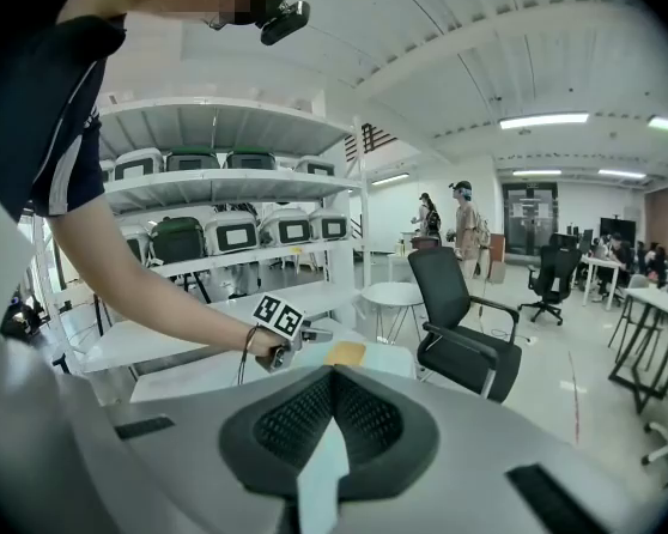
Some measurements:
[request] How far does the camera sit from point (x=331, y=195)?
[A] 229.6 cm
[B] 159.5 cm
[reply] B
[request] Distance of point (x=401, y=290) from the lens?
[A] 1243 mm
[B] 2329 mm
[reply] A
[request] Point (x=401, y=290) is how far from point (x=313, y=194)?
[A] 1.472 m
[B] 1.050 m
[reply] B
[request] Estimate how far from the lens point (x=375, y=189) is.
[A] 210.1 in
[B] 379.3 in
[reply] A
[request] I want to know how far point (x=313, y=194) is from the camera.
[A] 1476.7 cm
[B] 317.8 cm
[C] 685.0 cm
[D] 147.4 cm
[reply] D
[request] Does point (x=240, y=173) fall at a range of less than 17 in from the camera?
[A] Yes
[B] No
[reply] B
